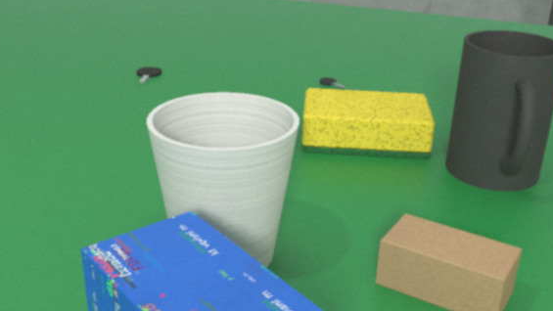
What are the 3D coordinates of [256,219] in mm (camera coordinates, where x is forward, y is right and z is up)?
(410, -12, -38)

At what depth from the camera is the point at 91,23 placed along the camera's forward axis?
38.64 inches

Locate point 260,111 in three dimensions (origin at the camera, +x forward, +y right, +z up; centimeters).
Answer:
(45.3, -1.0, 2.9)

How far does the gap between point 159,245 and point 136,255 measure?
13mm

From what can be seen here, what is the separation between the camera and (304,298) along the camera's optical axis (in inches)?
11.76

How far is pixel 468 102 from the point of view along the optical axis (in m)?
0.540

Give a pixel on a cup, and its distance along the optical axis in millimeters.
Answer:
(226,175), 385 millimeters

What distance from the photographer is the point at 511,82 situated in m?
0.512

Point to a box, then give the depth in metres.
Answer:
(448, 267), 0.398 metres

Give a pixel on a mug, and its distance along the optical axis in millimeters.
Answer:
[498, 109], 523 millimeters

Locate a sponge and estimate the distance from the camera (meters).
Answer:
(367, 123), 0.590 meters

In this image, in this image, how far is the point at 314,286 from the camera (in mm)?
428

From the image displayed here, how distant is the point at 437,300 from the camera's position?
1.347ft

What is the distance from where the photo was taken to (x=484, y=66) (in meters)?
0.519

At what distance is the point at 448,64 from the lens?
855mm
